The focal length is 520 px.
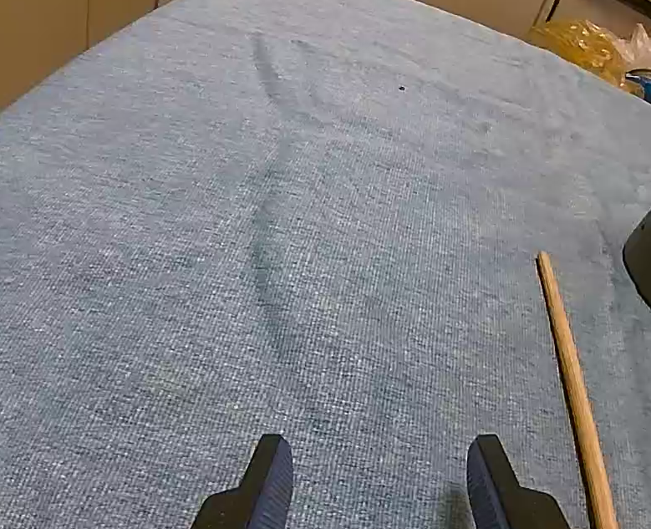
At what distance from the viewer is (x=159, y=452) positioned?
0.121m

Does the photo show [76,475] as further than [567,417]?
No

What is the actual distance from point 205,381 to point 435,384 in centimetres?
7.1

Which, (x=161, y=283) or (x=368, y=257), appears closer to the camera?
(x=161, y=283)

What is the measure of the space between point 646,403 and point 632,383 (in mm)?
10

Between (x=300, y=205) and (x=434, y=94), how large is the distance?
0.161 meters

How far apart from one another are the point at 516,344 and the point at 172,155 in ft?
0.515

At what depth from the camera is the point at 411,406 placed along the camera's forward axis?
0.148 metres

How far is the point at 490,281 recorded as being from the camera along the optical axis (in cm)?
19.7

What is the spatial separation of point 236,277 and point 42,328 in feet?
0.215

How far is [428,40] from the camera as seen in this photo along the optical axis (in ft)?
1.290

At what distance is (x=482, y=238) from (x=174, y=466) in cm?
15.6

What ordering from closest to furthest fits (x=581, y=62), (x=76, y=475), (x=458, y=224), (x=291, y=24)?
1. (x=76, y=475)
2. (x=458, y=224)
3. (x=291, y=24)
4. (x=581, y=62)

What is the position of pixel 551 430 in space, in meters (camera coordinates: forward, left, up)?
(0.151, -0.074, -0.054)

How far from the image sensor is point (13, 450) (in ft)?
0.361

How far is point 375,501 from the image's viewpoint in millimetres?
125

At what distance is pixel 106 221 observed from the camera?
17.4 centimetres

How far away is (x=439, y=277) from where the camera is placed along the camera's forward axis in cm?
19.1

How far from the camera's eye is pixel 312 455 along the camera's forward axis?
13.0cm

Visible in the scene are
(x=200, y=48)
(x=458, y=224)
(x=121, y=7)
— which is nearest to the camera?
(x=458, y=224)

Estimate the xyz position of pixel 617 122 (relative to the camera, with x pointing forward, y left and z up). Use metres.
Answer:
(0.388, -0.251, 0.132)

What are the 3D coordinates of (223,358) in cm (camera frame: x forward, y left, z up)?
(14.6, 3.0, -2.7)

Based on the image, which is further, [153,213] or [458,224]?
[458,224]
